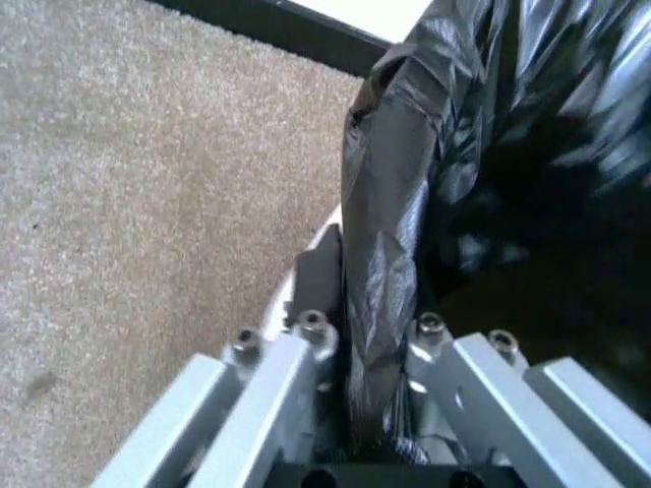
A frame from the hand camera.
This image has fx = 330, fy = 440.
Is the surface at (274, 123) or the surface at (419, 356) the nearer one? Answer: the surface at (419, 356)
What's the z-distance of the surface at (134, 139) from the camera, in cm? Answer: 32.8 centimetres
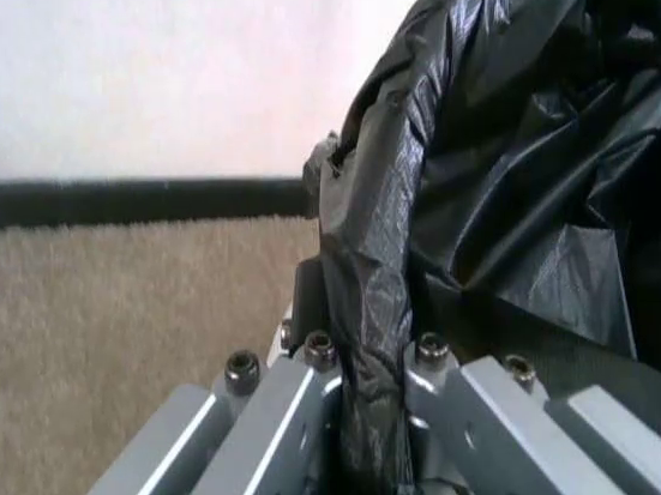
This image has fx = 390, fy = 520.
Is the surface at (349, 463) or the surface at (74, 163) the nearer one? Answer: the surface at (349, 463)
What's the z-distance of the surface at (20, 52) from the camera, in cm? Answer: 31.8 centimetres
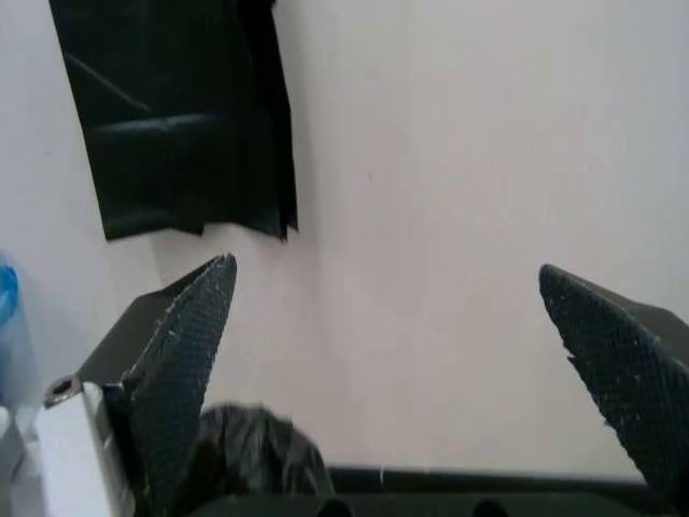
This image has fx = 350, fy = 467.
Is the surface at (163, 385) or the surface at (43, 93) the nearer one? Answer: the surface at (163, 385)
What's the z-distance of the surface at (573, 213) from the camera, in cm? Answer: 46.2 centimetres
